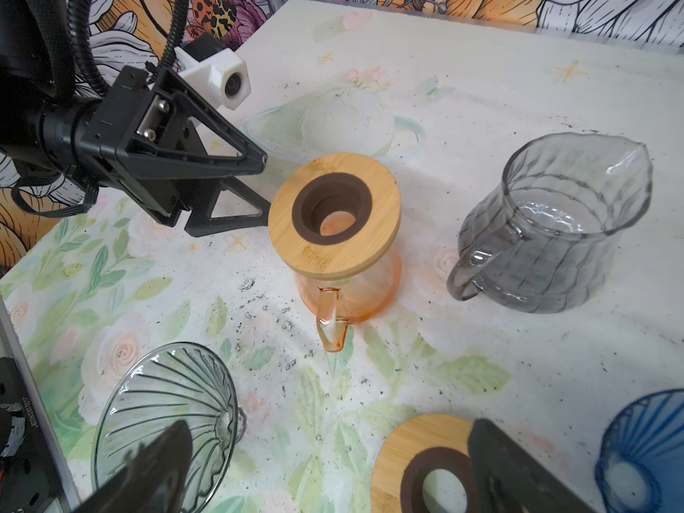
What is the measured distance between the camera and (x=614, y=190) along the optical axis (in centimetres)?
20.4

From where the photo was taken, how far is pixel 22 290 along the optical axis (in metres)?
0.40

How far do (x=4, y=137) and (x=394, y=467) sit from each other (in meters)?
0.34

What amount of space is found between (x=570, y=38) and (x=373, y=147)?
10.55 inches

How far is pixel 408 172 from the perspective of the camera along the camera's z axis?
339mm

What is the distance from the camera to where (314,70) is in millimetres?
471

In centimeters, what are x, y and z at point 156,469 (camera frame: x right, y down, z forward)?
(-4.8, 5.1, 6.9)

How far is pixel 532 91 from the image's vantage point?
0.35 meters

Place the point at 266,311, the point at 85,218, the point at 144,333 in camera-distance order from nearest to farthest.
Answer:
the point at 266,311, the point at 144,333, the point at 85,218

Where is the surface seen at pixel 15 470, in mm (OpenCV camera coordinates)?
(-331, 201, 265)

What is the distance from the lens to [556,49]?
373mm

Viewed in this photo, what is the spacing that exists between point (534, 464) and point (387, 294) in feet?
0.67

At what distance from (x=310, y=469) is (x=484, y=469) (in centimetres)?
19.1

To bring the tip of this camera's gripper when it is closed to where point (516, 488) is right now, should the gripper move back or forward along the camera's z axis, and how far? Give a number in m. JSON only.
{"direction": "back", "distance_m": 0.022}

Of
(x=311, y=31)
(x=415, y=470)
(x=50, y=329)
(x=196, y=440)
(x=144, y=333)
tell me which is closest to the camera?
(x=415, y=470)

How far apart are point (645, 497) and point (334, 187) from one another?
0.28 metres

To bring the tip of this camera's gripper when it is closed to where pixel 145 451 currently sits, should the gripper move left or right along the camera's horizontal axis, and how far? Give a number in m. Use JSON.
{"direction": "left", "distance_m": 0.049}

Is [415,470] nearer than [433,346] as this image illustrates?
Yes

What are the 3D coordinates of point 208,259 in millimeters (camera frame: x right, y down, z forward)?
(-164, 5, 346)

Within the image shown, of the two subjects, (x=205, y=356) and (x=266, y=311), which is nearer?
(x=205, y=356)

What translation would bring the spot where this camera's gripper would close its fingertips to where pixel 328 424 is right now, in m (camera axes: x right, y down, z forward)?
(-0.007, 0.080, 0.147)

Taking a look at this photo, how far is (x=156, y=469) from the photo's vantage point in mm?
69

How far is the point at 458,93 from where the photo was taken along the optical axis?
1.236ft

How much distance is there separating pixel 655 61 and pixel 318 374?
0.47 meters

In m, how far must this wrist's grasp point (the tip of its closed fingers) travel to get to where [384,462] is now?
0.14

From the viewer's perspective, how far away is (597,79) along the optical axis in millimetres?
339
